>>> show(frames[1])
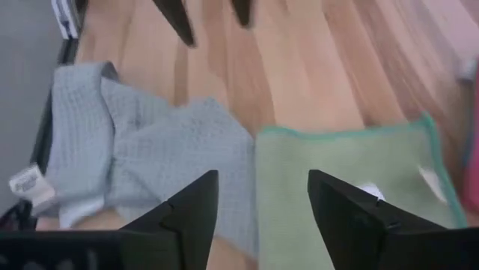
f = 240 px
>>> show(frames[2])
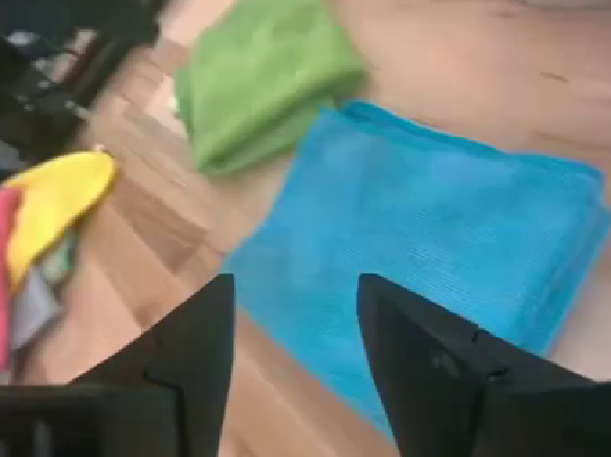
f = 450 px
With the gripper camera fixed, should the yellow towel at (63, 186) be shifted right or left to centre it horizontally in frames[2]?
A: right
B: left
A
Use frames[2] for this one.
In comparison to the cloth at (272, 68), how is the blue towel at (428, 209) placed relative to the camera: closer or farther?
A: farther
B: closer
B
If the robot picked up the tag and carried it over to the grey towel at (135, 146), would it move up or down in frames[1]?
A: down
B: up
B
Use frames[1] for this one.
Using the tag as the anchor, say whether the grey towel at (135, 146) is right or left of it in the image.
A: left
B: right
B
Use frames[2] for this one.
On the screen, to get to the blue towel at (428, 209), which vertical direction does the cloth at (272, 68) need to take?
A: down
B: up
A
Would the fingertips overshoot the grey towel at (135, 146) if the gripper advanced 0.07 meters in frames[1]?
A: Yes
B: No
B
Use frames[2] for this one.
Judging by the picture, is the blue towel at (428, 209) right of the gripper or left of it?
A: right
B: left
A
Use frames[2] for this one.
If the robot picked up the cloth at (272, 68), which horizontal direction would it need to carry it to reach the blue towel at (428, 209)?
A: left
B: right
B
